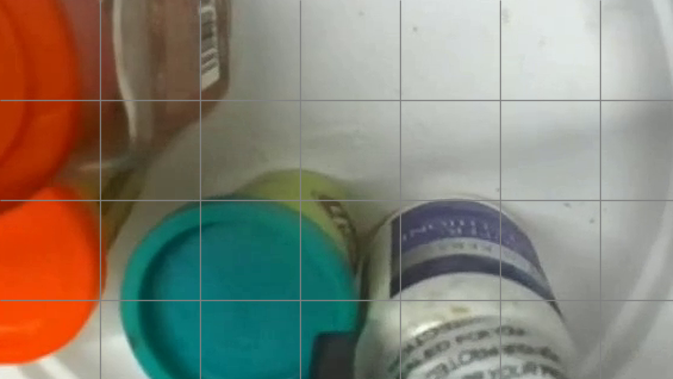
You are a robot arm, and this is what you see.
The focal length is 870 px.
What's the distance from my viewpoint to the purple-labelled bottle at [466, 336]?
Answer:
0.155m.
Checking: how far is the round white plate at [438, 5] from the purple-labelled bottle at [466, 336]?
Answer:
0.091m.
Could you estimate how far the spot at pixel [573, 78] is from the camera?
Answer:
0.213m.
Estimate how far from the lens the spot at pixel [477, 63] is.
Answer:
0.216m.
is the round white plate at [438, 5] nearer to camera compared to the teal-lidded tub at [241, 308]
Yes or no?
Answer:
No.
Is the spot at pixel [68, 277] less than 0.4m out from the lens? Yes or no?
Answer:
Yes.
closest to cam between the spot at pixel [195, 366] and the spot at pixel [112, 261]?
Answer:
The spot at pixel [195, 366].
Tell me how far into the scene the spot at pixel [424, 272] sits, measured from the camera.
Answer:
0.174m.
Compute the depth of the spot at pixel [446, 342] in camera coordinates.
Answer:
0.155m.
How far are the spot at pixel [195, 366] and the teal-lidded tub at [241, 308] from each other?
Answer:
0.017m.
